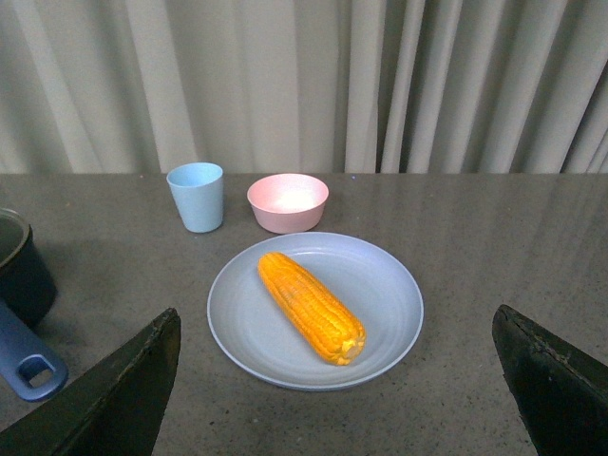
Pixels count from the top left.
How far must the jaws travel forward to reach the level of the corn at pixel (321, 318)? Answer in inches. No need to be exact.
7 inches in the pointing direction.
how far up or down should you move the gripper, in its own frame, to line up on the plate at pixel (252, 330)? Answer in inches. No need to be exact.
Shift 9 inches down.
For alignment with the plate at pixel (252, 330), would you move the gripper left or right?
I'd say left.
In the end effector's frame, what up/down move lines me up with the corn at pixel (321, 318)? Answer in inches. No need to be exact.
The gripper should go 7 inches down.
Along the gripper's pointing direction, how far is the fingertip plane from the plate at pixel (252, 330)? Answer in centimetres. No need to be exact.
Estimated 21 centimetres.
